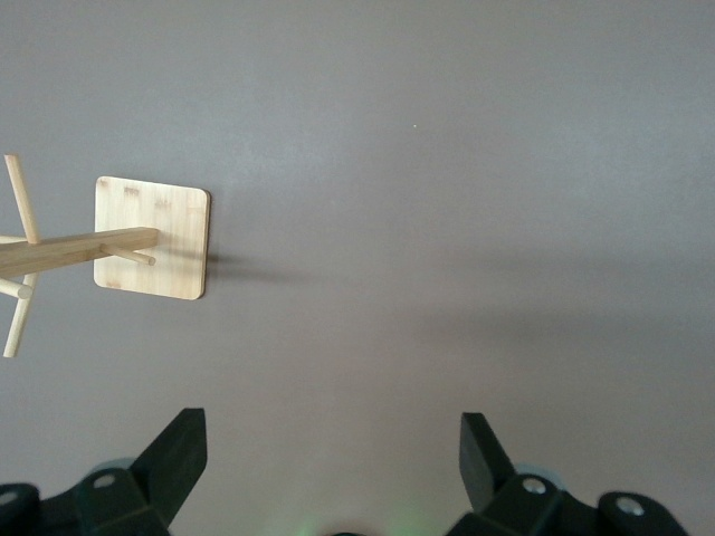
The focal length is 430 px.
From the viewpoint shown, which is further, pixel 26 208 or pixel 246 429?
pixel 246 429

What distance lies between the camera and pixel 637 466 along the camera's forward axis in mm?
643

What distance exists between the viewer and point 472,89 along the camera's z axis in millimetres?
567

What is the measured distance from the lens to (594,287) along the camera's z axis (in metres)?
0.603

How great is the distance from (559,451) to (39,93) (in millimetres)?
905

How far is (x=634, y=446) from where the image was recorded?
63.8 cm

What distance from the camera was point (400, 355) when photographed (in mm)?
631

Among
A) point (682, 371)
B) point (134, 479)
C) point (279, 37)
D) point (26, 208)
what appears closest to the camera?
point (134, 479)

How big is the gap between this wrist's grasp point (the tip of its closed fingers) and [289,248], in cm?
46.8

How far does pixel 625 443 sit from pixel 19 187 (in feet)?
2.664

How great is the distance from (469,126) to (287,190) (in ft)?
0.854

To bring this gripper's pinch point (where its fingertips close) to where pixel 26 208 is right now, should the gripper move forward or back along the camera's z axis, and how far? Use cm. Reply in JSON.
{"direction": "forward", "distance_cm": 22.4}

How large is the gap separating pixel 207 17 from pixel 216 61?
0.186 feet

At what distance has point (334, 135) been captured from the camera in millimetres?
585

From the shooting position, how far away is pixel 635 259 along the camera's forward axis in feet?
1.948

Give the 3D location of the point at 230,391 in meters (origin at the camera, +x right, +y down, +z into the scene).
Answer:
(-0.197, 0.179, 0.653)

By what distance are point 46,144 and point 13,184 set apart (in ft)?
0.934

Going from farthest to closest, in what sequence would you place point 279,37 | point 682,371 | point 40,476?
point 40,476, point 682,371, point 279,37

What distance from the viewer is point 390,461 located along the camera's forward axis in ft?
2.165

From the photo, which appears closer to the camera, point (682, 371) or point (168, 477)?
point (168, 477)

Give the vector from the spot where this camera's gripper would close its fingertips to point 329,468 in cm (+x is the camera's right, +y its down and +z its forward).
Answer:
(-3.9, 24.0, 50.2)

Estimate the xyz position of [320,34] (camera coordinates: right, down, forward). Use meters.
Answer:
(-0.054, -0.313, 0.564)

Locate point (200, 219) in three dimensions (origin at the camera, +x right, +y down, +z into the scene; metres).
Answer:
(-0.224, -0.075, 0.603)

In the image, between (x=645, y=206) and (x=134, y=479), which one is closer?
(x=134, y=479)

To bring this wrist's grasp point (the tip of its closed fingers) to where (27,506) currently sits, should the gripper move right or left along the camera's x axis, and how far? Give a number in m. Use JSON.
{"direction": "left", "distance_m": 0.067}

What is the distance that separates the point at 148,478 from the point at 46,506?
0.022 meters

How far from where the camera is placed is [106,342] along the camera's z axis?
649mm
